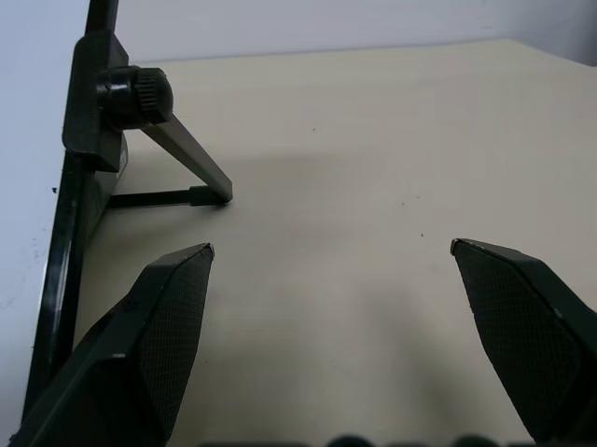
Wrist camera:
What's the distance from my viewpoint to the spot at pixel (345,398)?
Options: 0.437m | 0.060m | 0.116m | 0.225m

0.116m

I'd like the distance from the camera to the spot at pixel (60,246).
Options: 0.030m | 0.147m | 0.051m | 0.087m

0.087m

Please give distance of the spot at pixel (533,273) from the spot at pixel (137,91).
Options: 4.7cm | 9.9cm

9.9cm

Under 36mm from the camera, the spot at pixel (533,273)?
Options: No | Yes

No

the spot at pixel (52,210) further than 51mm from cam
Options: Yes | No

Yes

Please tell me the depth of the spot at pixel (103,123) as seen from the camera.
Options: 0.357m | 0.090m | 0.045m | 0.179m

0.090m

